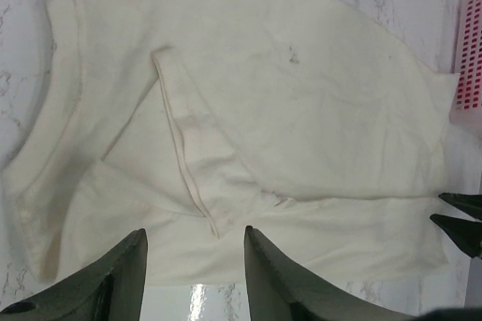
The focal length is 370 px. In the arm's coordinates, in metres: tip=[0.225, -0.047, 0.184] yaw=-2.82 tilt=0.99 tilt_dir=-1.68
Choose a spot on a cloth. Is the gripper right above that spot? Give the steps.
Cloth: at (289, 101)
Where the gripper would land: (80, 210)
Offset right in the image ~ 0.238 m
Offset up in the image ~ 0.116 m
Image right, in the arm's axes = (cos(yaw), sin(yaw)) = (cos(-2.82), sin(-2.82)) = (-0.949, -0.316)
Image up, in the arm's axes = (-sin(yaw), cos(yaw)) = (0.316, -0.949)
Move = offset right * image right + offset up * image up = 0.238 * (-0.949, -0.316) + 0.116 * (0.316, -0.949) = (-0.189, -0.185) m
Target = tip + move = (0.225, -0.047) + (-0.189, -0.185) = (0.036, -0.232) m
Length of the move = sqrt((-0.189)**2 + (-0.185)**2) = 0.264 m
Lined up (within 0.02 m)? 0.264 >= 0.02, so no
